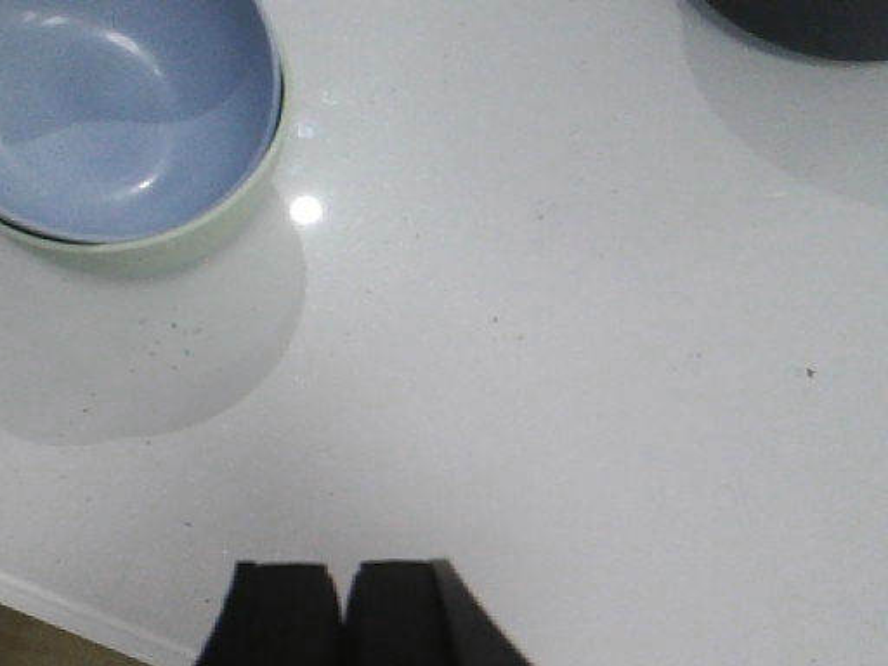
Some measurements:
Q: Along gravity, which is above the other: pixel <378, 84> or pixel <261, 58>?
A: Pixel <261, 58> is higher.
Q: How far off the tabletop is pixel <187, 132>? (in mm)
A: Its height is 17 mm.
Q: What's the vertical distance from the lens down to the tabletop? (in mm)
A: The camera is at 315 mm.
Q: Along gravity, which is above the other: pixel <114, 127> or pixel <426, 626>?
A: It's pixel <426, 626>.
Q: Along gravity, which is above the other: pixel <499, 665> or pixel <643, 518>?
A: Pixel <499, 665> is higher.
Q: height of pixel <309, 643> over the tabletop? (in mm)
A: Its height is 216 mm.
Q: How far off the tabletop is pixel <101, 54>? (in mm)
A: It's 32 mm up.
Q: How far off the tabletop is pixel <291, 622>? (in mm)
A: It's 213 mm up.
